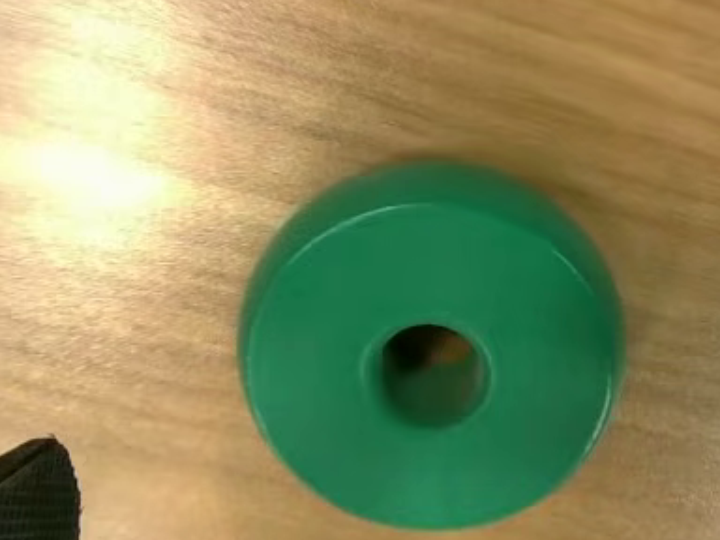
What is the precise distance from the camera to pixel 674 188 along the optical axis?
4.44 inches

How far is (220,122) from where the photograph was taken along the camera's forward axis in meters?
0.117

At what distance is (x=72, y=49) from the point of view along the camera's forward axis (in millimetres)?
116

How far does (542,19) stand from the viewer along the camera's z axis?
10.6 cm

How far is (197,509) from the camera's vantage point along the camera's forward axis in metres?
0.147

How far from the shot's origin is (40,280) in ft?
0.433

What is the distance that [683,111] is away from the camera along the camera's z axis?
10.8 centimetres

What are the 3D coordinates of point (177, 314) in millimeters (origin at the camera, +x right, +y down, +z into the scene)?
(-32, 7, 132)

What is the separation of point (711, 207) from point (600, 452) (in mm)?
49

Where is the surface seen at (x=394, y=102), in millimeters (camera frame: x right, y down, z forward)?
(6, -26, 113)

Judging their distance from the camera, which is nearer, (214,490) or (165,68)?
(165,68)

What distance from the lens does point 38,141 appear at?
0.122 metres

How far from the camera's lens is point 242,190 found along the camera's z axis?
0.398ft

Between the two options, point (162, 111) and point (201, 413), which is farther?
point (201, 413)

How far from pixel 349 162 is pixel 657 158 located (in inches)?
1.94

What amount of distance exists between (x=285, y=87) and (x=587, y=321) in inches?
2.29

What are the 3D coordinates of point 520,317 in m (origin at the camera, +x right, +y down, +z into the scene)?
(0.023, 0.007, 0.103)

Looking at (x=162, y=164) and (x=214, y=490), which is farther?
(x=214, y=490)

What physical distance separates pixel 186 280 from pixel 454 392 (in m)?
0.050
